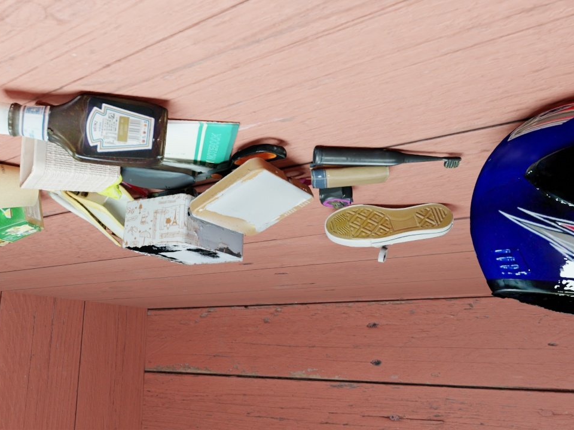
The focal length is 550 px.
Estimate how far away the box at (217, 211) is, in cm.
85.4
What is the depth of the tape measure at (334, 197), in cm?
94.3
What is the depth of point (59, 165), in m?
0.663
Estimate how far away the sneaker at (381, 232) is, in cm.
107.3
